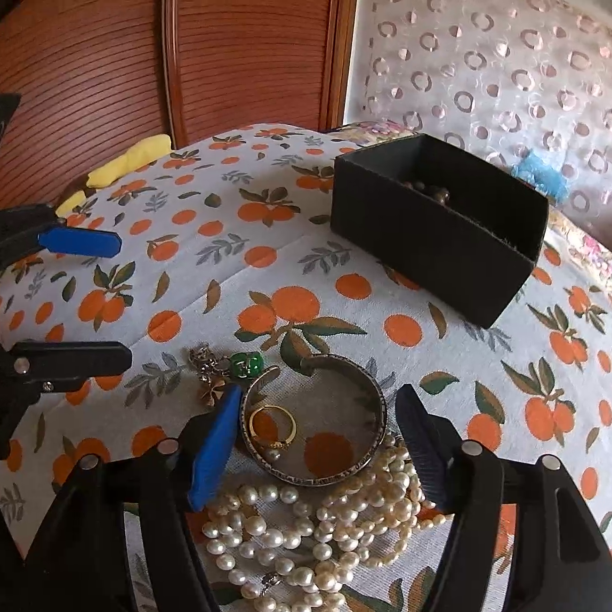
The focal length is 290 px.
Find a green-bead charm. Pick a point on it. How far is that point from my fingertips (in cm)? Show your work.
Where the fingertips would meet: pixel (322, 397), depth ≈ 12.9 cm
Green-bead charm: pixel (246, 365), depth ≈ 13.0 cm
Ahead = object depth − fingertip depth = 13.0 − 12.9 = 0.1 cm
Right of the fingertips ≈ -3.5 cm
Down from the fingertips ≈ -1.5 cm
Distance = √(ahead² + right² + down²) = √(0.1² + (-3.5)² + (-1.5)²) = 3.8 cm
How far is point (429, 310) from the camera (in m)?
0.161
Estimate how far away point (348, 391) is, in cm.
13.0
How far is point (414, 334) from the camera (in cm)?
15.0
